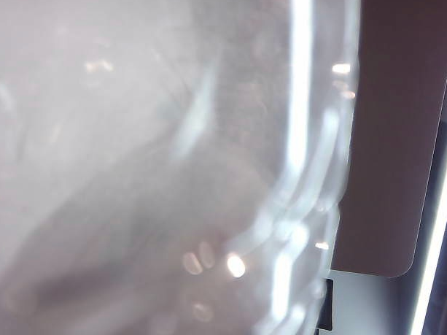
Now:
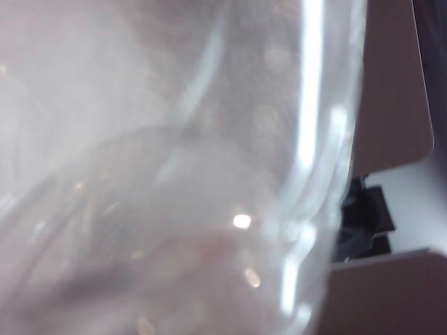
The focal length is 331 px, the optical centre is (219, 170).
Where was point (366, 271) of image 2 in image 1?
out of view
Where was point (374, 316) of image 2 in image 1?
out of view
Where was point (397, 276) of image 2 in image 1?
out of view
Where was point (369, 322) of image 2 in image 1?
out of view
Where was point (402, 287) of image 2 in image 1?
out of view
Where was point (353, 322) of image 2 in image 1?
out of view
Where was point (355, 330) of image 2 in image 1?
out of view
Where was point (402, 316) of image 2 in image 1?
out of view
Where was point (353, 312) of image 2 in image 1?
out of view
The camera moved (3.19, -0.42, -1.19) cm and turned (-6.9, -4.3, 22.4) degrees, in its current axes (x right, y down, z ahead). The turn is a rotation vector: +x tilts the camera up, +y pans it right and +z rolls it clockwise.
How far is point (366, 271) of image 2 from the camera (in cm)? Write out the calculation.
In image 1: out of view, so can't triangulate
Depth by eye ≈ 65.2 cm
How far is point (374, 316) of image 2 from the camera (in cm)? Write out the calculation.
In image 1: out of view, so can't triangulate
Depth by eye ≈ 66.9 cm
